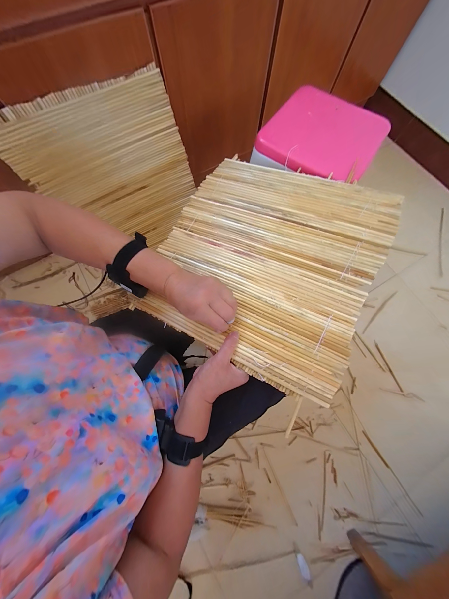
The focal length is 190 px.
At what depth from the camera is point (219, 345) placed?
0.320 metres

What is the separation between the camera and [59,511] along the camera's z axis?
0.498 feet

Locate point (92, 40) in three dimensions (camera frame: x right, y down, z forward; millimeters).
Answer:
(-283, -554, 412)

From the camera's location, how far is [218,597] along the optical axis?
2.290 feet

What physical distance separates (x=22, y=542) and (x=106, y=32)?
800mm

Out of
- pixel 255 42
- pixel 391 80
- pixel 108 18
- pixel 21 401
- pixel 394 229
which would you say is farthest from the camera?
pixel 391 80

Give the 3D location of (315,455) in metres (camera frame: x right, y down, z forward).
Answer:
(0.311, 0.534, 0.661)

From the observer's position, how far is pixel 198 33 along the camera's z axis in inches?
20.22

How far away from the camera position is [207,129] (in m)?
0.733

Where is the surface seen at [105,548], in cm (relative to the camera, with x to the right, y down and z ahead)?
(-12.3, 25.6, 19.9)

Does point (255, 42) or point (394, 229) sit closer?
point (394, 229)

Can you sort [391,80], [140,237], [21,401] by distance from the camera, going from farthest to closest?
[391,80] → [140,237] → [21,401]

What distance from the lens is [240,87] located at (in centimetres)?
66.7

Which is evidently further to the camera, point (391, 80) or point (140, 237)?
point (391, 80)

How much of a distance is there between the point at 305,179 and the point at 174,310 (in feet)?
1.314

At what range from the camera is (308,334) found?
0.306 metres

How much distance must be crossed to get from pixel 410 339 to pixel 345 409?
41.0cm

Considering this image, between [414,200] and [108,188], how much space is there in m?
1.382

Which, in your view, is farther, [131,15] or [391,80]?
[391,80]

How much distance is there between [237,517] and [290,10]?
5.221 ft

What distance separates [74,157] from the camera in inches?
20.47

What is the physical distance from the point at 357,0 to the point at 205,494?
1.742 m

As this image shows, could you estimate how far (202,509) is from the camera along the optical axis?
615 mm
